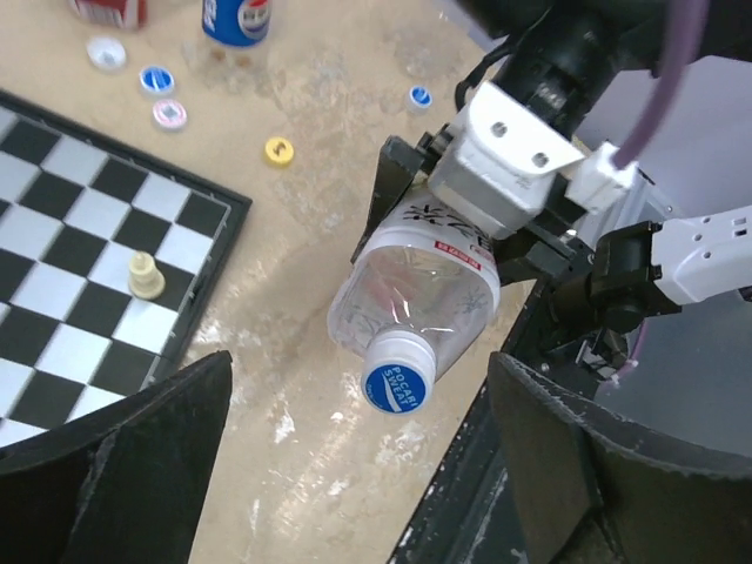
<question>Suppose a sheet of paper hides the photo's left half. Would most of the white pawn be hidden?
Options: no | yes</question>
<answer>yes</answer>
<question>To bring the white pawn horizontally closer to the white bottle cap at x=397, y=378, is moving it rightward in the image the wrong way?
Options: yes | no</question>
<answer>no</answer>
<question>To get the chessboard at x=87, y=200 centred in the shot as soon as possible, should the camera turn right or left?
Options: right | left</question>
<answer>left</answer>
